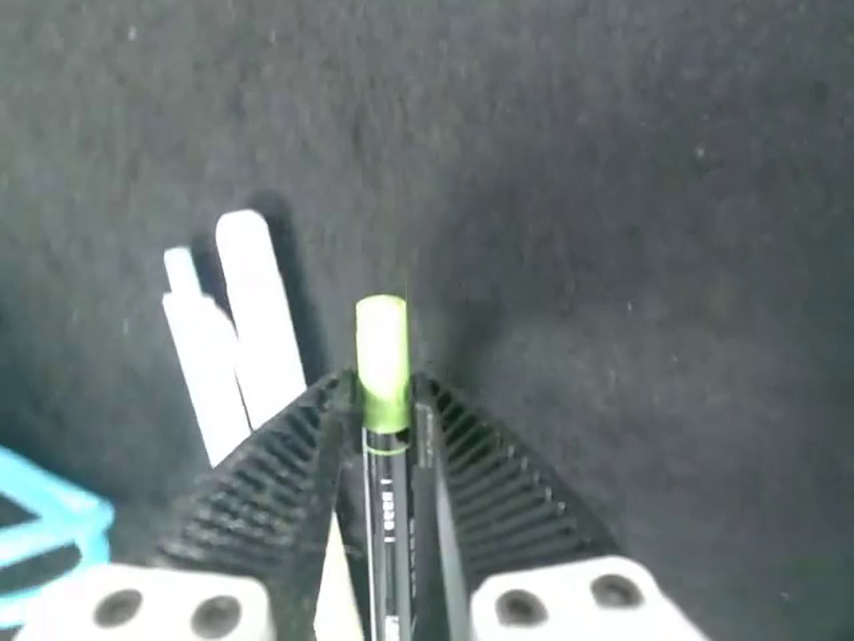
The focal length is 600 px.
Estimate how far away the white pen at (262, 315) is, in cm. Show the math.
True span ≈ 1.3 cm
Endpoints: (236, 321), (290, 309)
Span in the image = √((290 − 236)² + (321 − 309)²) = 55 px
Depth = focal length × true span / span in the image = 600 × 1.3 / 55 = 14.2 cm
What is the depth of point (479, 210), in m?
0.14
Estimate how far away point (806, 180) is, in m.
0.14
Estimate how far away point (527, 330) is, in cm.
14.8
